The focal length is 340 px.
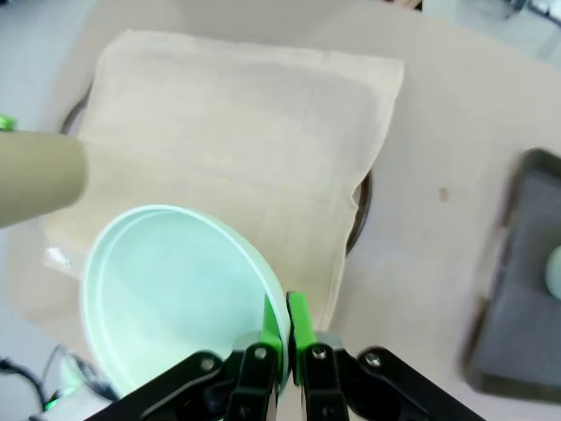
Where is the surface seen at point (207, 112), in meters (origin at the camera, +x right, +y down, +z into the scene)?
(-0.089, -0.119, 0.401)

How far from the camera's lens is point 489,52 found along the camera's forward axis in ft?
1.187

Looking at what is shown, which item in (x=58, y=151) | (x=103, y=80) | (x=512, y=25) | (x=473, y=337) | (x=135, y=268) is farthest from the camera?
(x=512, y=25)

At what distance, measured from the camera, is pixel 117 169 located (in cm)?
41.4

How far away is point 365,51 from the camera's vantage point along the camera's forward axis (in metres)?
0.387

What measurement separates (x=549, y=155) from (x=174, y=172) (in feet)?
1.485

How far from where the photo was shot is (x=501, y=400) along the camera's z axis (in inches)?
12.30

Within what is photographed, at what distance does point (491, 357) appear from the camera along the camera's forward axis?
0.320 m

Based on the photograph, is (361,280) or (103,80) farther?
(103,80)

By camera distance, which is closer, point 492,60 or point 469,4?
point 492,60

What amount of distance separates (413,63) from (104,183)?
424 mm

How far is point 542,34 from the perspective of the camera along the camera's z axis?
112.4 centimetres

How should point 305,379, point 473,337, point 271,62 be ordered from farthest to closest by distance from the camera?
point 271,62 → point 473,337 → point 305,379

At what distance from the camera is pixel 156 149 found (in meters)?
0.408

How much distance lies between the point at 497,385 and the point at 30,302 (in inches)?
26.09

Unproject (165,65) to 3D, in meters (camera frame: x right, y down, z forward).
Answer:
(-0.154, -0.196, 0.417)

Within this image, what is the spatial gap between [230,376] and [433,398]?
0.205ft

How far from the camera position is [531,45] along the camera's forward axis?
44.54 inches

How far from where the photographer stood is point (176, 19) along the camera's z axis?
43.7 centimetres

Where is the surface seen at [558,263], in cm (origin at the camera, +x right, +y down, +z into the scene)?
(31.9, 5.8, 29.7)

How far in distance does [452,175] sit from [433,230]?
69mm

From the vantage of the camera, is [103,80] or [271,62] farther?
[103,80]

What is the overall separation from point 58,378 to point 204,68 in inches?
28.20
